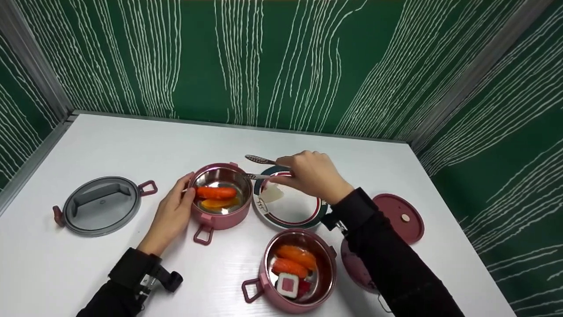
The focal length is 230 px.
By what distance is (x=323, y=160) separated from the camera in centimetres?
45.0

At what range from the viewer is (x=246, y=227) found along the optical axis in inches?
21.53

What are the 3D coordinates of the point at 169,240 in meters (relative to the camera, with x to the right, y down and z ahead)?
(-0.182, 0.144, 0.416)

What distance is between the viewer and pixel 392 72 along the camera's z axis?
67.8 cm

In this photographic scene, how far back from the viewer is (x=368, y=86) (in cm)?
71.4

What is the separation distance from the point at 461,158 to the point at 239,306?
772mm

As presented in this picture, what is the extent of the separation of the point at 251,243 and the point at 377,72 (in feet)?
1.923

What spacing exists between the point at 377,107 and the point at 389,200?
0.321 meters

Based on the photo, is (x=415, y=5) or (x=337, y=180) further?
(x=415, y=5)

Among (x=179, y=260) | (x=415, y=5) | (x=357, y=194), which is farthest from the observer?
(x=415, y=5)

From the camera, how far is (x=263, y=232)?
0.544 m

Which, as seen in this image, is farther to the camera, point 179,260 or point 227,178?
point 227,178

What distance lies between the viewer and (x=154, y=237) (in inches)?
16.02

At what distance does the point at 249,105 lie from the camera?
0.747 metres

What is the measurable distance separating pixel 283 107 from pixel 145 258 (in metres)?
0.561

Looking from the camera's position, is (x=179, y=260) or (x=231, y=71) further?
(x=231, y=71)

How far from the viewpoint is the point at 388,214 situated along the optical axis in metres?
0.633

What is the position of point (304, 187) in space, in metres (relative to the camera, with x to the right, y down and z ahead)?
(0.065, 0.052, 0.441)

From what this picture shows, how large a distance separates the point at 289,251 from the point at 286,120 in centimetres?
45.7

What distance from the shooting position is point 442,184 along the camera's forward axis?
799 mm

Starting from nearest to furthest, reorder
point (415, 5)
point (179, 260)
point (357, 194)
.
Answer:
1. point (357, 194)
2. point (179, 260)
3. point (415, 5)

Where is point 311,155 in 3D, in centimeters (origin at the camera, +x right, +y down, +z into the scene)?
(8.0, -0.9, 45.1)

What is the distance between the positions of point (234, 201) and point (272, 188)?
0.101m
